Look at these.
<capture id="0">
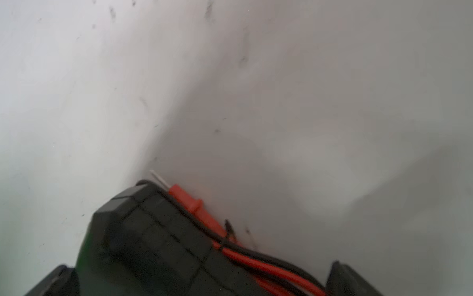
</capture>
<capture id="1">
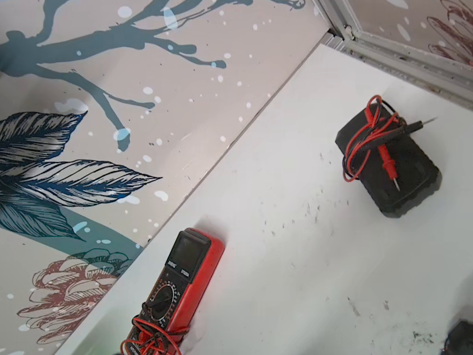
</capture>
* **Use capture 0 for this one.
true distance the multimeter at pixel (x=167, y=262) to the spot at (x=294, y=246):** 56 millimeters
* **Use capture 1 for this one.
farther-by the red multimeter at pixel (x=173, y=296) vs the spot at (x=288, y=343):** 126 millimeters
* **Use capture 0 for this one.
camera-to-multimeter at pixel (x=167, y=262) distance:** 99 millimeters
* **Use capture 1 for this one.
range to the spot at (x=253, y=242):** 439 millimeters
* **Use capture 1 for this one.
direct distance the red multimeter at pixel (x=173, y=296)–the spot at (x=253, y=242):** 133 millimeters
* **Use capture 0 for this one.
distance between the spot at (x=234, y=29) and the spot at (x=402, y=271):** 114 millimeters
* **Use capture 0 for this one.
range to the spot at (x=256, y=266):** 117 millimeters
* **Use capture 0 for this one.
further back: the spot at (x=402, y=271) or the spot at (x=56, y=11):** The spot at (x=56, y=11)
